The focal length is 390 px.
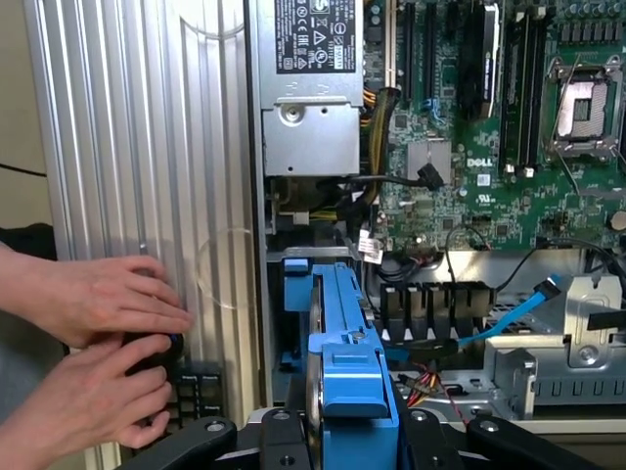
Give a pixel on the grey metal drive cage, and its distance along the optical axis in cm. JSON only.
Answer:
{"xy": [549, 372], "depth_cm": 34.9}

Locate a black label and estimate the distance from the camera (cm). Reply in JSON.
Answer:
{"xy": [315, 39], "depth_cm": 24.1}

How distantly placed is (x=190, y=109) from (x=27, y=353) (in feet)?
1.17

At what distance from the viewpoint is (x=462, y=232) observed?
411 millimetres

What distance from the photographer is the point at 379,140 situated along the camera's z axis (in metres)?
0.32

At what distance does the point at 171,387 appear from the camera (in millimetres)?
429

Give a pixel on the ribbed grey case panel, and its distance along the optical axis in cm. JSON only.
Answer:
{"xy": [147, 128], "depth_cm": 41.7}

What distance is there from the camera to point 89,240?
43.7 cm

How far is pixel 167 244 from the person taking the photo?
1.438ft

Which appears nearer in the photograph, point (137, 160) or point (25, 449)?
point (25, 449)

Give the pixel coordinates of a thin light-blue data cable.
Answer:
[515,314]

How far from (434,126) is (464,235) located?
0.12 metres

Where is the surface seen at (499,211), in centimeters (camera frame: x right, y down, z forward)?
(19.9, -2.9, 40.8)

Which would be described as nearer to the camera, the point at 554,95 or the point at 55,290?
the point at 55,290

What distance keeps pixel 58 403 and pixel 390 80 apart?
17.05 inches

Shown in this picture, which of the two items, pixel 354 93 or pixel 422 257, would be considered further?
pixel 422 257

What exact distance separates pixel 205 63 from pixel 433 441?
0.42 metres

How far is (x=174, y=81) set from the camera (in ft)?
1.34

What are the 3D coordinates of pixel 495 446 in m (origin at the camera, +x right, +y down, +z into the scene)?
(0.043, 0.049, 0.090)

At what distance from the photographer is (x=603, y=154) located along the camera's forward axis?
1.272 ft

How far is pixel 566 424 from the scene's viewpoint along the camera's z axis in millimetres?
284

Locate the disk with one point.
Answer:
[351,376]
